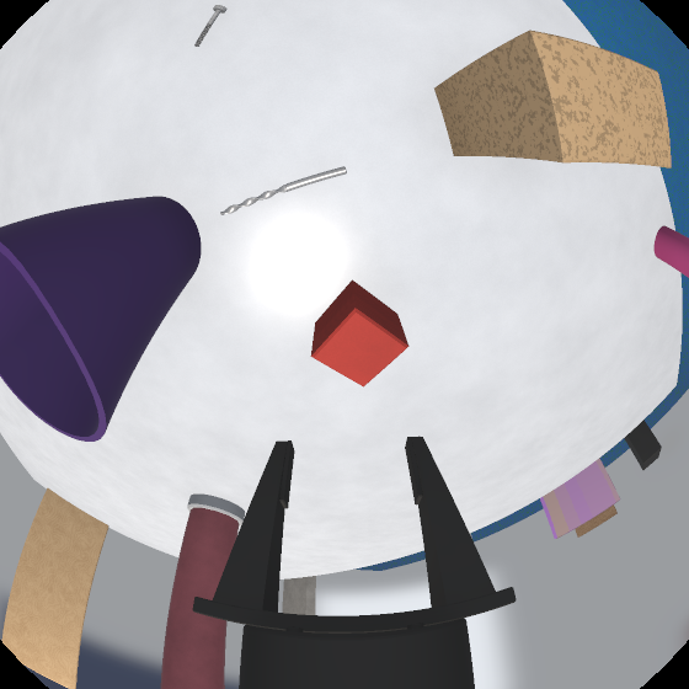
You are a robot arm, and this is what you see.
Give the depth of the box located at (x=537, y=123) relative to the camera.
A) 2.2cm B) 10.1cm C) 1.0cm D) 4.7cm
D) 4.7cm
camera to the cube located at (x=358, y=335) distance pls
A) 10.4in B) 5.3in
B) 5.3in
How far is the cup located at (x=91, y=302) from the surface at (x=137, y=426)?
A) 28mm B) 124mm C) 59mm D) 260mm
D) 260mm
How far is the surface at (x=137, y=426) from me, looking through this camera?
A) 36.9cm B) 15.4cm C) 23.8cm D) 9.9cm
C) 23.8cm
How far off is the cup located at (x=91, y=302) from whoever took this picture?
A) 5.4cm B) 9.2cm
A) 5.4cm
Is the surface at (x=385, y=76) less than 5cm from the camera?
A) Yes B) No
B) No
